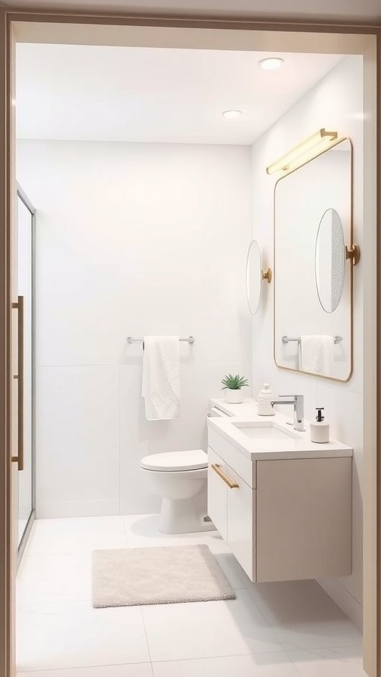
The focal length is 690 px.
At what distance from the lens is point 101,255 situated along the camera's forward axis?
4526 millimetres

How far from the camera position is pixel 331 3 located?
2.17 m

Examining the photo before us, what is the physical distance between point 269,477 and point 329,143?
5.03 feet

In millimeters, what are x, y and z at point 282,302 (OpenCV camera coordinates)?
(520, -204, 3880)

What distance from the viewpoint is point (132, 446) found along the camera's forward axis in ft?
15.0

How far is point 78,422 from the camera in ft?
14.8

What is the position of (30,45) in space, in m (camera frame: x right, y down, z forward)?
(-0.68, -1.24, 2.92)

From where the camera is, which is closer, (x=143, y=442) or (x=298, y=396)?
(x=298, y=396)

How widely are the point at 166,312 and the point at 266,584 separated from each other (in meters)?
1.94

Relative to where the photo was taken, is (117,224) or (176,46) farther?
(117,224)

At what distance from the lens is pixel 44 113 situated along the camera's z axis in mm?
3894

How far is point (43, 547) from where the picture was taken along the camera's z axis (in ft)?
12.8

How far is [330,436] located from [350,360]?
1.35 ft

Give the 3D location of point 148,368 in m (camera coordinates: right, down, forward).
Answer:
(-0.27, 0.19, 4.45)

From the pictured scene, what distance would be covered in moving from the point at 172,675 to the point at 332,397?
134cm

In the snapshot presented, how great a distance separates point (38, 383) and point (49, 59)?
6.85ft

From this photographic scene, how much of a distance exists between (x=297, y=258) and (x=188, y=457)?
1.39m

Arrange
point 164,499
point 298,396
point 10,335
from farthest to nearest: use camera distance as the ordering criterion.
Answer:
point 164,499
point 298,396
point 10,335

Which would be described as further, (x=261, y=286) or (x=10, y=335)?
(x=261, y=286)

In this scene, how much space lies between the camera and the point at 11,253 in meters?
2.27

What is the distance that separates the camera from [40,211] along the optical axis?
14.6ft

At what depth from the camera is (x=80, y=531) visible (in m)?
4.20

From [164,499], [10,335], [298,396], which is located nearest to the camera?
[10,335]
